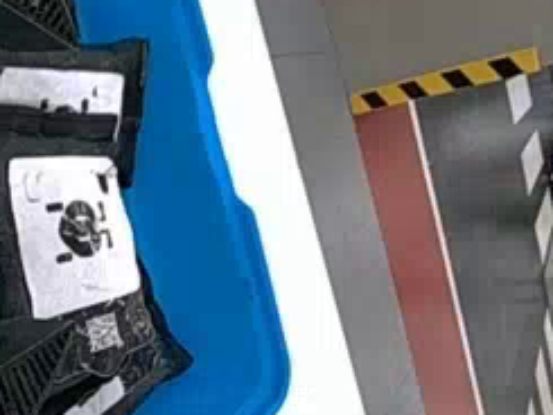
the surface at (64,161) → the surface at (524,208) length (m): 6.5
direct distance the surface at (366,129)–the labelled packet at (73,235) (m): 2.5
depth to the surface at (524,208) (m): 6.0
